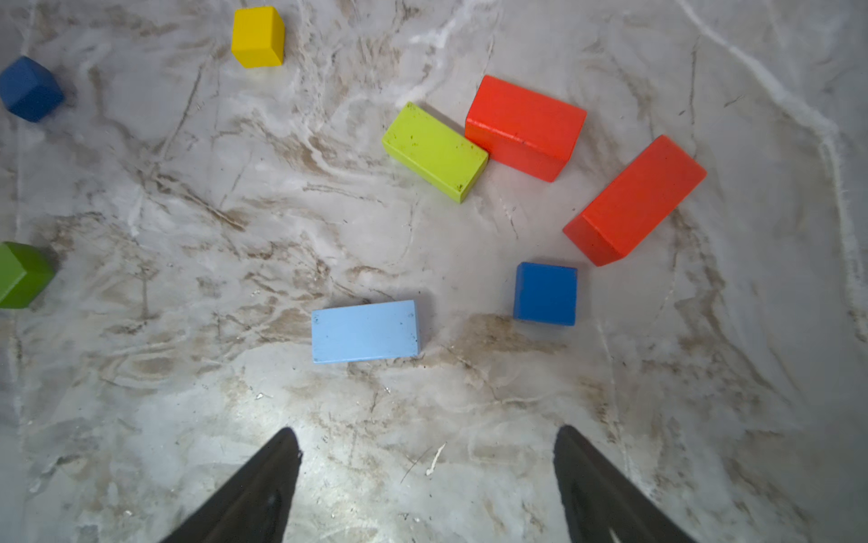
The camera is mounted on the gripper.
Sweeping a vertical line from the image's left edge toward its right, would it reach the light-blue brick near (365, 331) before the blue cube near (545, 293)?
=> yes
Suppose a detector swapped the horizontal pixel positions of the blue cube near (545, 293) and the light-blue brick near (365, 331), with x growing rightward. Would the x-value it gives the blue cube near (545, 293) be too small or too large?
=> too small
